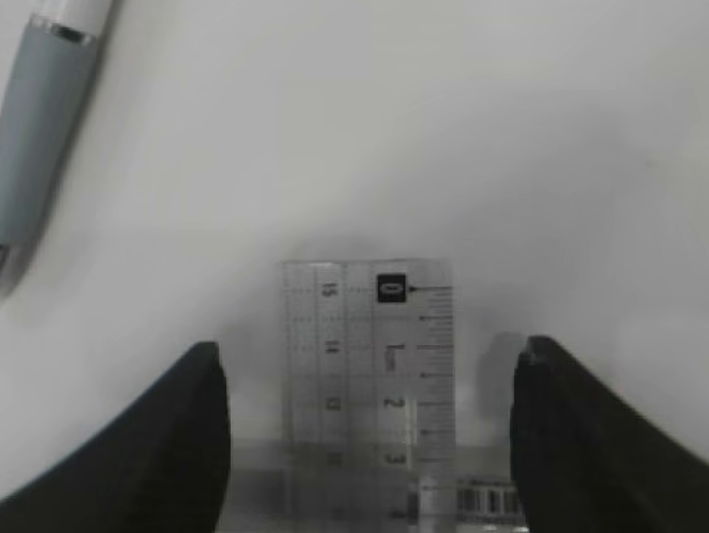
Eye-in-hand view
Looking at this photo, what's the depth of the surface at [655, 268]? Around 0.126 m.
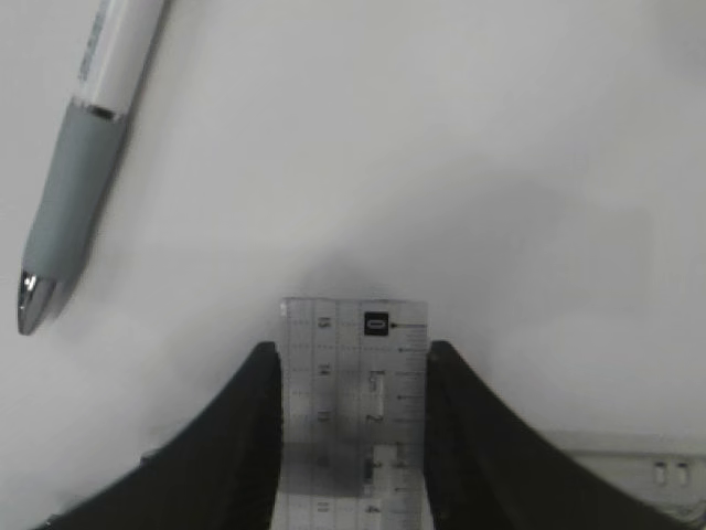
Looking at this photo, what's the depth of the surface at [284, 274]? Around 0.130 m.
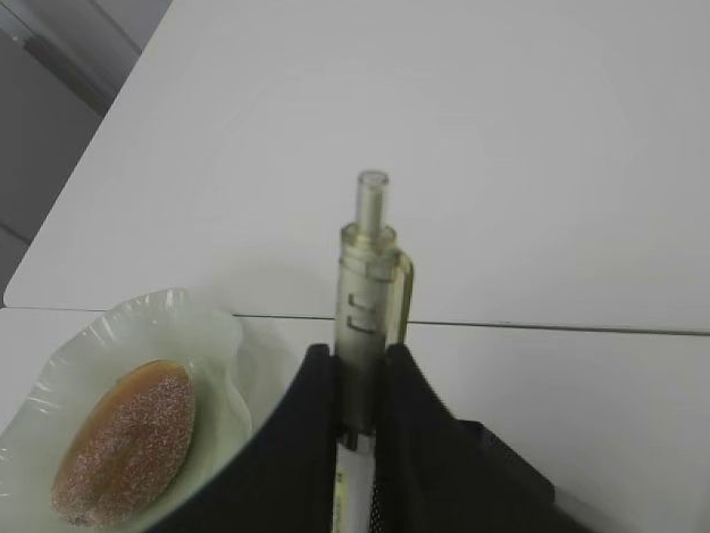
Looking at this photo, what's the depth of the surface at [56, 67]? Around 1.263 m.
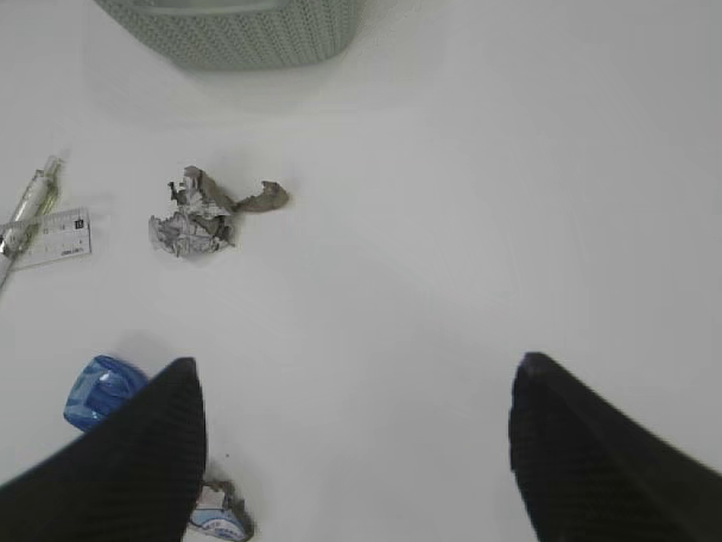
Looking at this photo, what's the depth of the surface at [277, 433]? Around 0.308 m.
